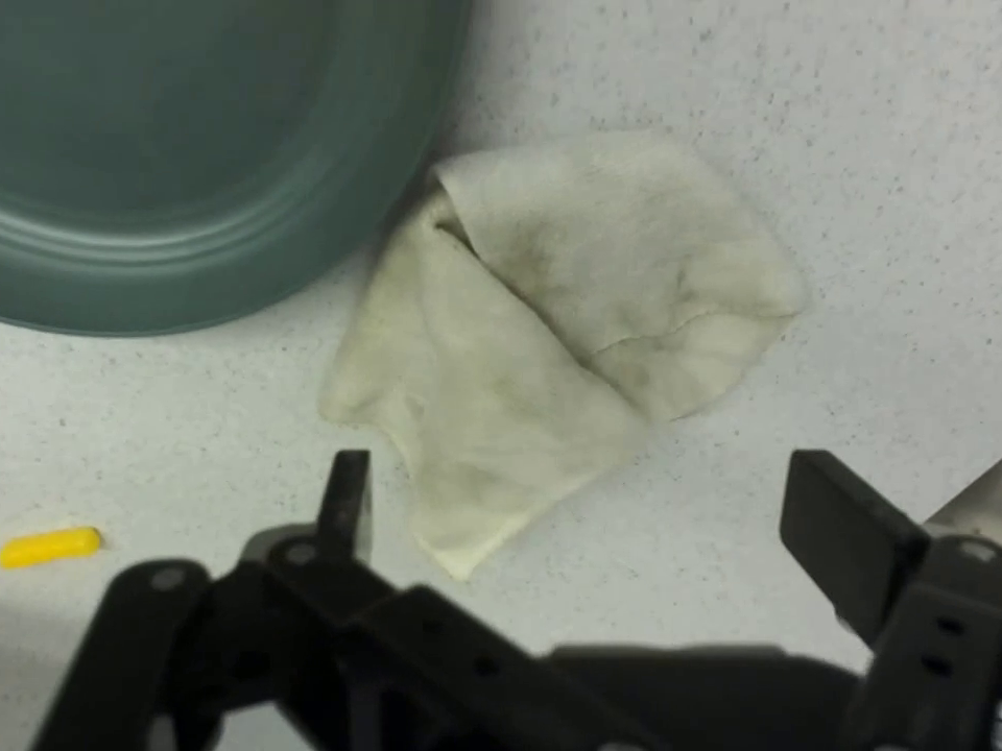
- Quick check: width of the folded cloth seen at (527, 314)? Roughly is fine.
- Best guess: 18 cm.
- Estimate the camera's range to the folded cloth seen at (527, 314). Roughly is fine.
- The folded cloth seen at (527, 314) sits about 29 cm away.
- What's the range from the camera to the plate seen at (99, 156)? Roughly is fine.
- 27 cm.
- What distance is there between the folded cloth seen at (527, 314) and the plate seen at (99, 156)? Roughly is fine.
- Somewhere around 17 cm.
